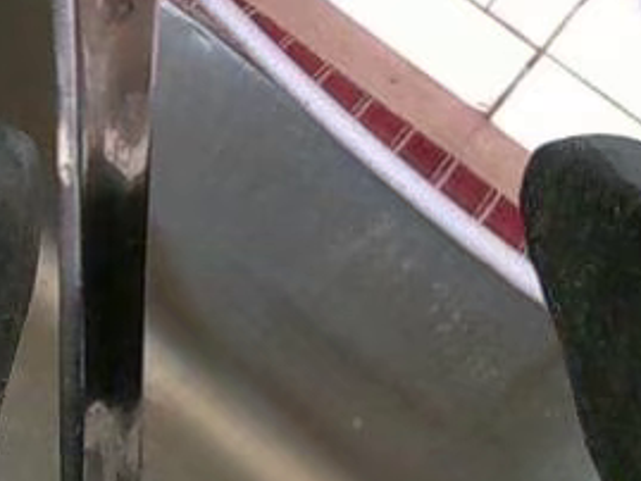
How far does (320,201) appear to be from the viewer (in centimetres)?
34.7

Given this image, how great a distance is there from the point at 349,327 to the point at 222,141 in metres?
0.083

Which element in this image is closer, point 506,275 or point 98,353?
point 98,353

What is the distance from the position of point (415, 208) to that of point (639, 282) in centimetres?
25.6

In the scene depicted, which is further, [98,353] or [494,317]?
[494,317]

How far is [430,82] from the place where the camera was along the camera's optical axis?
1.317ft

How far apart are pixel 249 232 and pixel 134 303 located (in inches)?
10.67

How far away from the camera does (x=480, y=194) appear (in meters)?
0.348

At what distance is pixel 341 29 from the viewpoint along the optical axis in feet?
1.285

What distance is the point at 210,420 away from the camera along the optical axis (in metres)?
0.391

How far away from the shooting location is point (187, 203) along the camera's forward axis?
36.4 centimetres

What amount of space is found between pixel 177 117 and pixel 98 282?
272mm

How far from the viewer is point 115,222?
0.274 feet

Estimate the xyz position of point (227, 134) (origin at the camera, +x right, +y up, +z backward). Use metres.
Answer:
(-0.034, 0.039, -0.348)

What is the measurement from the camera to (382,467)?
38.3cm

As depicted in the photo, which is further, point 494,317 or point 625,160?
point 494,317

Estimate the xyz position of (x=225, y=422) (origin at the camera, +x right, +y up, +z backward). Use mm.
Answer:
(-39, -72, -392)

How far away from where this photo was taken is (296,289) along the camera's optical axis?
0.364 meters

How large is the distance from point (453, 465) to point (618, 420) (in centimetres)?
29.4

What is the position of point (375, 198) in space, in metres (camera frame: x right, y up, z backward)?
(0.018, 0.015, -0.340)
